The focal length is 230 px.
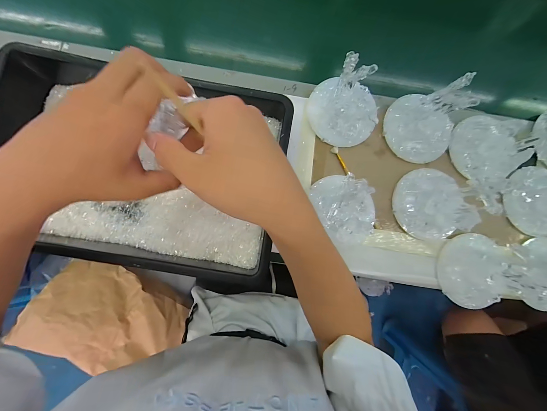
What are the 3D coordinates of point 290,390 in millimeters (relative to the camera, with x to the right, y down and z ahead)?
(18, 195, 244)

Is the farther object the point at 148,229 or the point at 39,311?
the point at 39,311

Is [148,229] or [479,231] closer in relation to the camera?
[148,229]

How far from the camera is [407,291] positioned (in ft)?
3.340

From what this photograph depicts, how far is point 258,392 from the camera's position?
0.796 feet

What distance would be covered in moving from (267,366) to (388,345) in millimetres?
937

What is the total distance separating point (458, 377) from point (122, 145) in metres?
1.044

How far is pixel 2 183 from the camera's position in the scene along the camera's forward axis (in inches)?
6.57

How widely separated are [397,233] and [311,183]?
0.595ft

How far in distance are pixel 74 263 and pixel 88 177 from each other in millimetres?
743

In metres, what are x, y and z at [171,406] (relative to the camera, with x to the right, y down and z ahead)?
(-0.099, 0.194, 0.223)

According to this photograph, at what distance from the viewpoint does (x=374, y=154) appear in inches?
17.06

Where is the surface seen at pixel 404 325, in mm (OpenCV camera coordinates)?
(590, 536, 1036)

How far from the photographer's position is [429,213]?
0.414 meters

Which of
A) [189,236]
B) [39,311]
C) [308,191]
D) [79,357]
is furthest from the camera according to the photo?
[79,357]

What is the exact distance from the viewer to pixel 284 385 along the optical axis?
253mm

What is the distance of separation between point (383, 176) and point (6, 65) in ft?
1.977

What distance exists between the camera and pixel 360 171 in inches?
16.81

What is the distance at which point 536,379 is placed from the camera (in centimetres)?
57.3

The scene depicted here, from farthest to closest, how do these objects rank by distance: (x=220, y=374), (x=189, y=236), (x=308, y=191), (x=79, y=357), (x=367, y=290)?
(x=367, y=290)
(x=79, y=357)
(x=308, y=191)
(x=189, y=236)
(x=220, y=374)

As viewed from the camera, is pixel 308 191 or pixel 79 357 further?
pixel 79 357

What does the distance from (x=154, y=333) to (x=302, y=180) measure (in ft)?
2.472

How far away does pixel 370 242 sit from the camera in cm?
41.6
